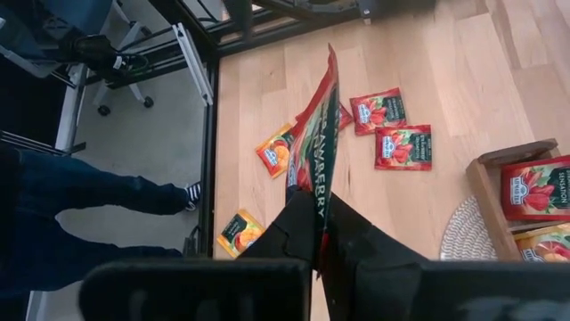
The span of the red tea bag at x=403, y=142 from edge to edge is 7.3 centimeters.
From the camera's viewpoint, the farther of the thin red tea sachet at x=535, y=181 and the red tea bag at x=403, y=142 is the red tea bag.
